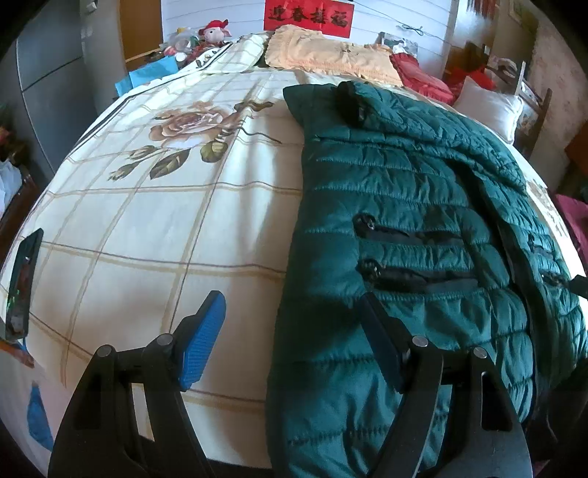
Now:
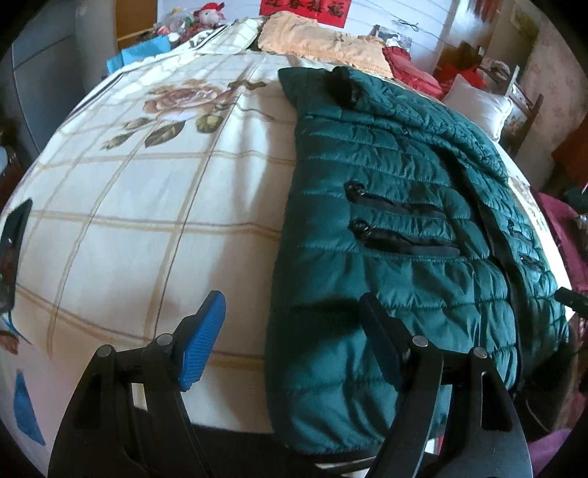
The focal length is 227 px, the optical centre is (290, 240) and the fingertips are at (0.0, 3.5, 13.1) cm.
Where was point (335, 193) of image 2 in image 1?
[343, 229]
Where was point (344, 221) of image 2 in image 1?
[352, 260]
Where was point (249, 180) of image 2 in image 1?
[254, 215]
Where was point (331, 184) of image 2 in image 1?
[339, 219]
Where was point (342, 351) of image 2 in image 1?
[343, 402]
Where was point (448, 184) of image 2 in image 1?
[465, 204]
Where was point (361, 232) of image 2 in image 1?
[371, 273]
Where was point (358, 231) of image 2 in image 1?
[367, 271]
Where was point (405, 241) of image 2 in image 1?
[418, 277]
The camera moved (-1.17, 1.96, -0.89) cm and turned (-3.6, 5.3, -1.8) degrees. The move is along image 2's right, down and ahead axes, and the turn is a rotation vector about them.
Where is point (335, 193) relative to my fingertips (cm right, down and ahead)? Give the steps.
Match in image 1: (343, 229)
Lens distortion: small
Without the rotation = (343, 229) rotated by (3.6, -5.3, 1.8) degrees = (322, 216)
Shift in y = 216 − 193 = 23 px
Pixels from centre = 216 − 240 = -24 px
Depth = (focal length × move down − pixels from centre × move ahead) / shift = (227 × 1.96 − (-24) × (-0.89)) / 23 = (444.92 − 21.36) / 23 = 423.56 / 23 = 18.4 cm
Right of the camera = (x − centre x) × depth / focal length = (335 − 290) × 18.4 / 227 = 3.6 cm
Down from the camera = (y − centre y) × depth / focal length = (193 − 240) × 18.4 / 227 = -3.8 cm
Offset = (right, down, depth) − fingertips = (3.6, -3.8, 18.4) − (0.0, 3.5, 13.1) = (3.6, -7.3, 5.3) cm
Would closing now pinch that exact spot? no
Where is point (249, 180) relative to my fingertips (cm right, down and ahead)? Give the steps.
Match in image 1: (254, 215)
Lens distortion: too large to triangulate
Depth by eye ≈ 20.6 cm
Right of the camera ≈ -3.9 cm
Down from the camera ≈ -5.7 cm
Offset = (right, down, depth) − fingertips = (-3.9, -5.7, 20.6) − (0.0, 3.5, 13.1) = (-3.9, -9.2, 7.5) cm
Would closing now pinch that exact spot? no
